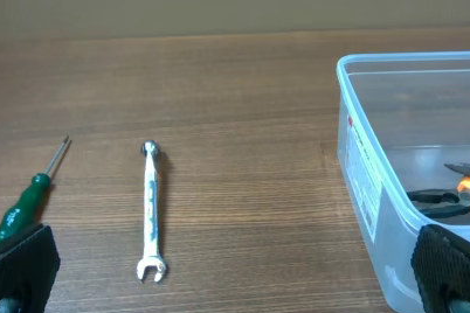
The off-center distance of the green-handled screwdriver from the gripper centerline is 17.2 cm left.
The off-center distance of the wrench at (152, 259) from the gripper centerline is 6.1 cm left.
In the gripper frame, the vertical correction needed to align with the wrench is 14.4 cm down.
